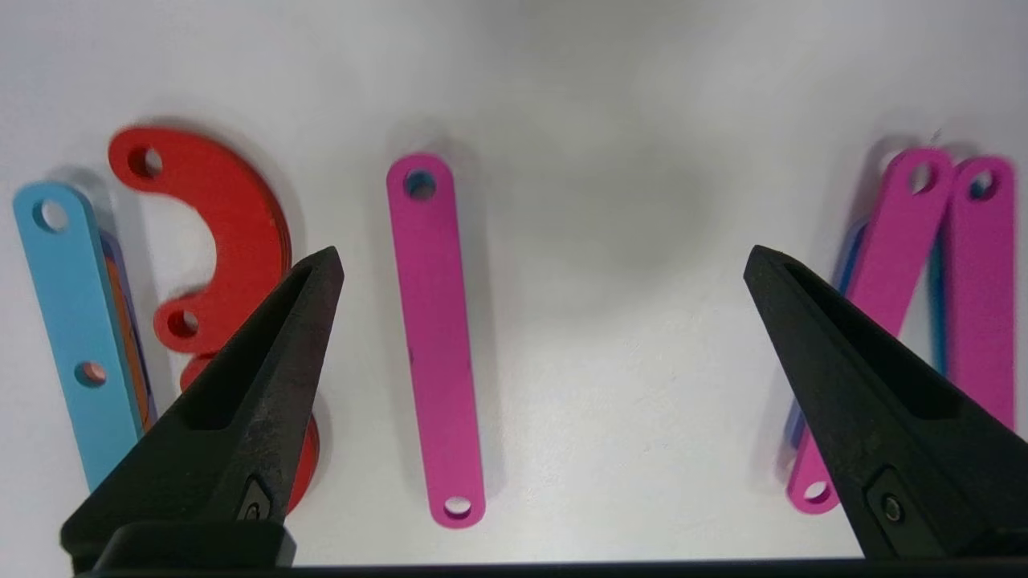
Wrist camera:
1. Width of the lone pink bar seen at (437, 336) please.
A. 6.7 cm
B. 4.5 cm
C. 2.0 cm
D. 3.0 cm
C. 2.0 cm
